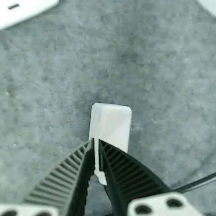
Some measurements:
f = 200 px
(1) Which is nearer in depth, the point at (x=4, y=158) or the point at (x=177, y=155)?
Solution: The point at (x=4, y=158)
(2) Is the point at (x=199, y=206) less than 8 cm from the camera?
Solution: No
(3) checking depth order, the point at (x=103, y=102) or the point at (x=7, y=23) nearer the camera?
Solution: The point at (x=7, y=23)
